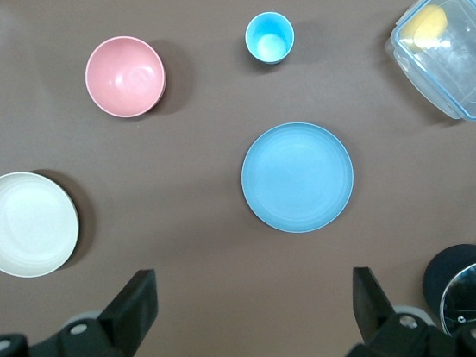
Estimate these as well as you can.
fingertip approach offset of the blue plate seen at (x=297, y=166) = 45 cm.
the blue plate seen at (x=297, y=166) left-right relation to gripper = Right.
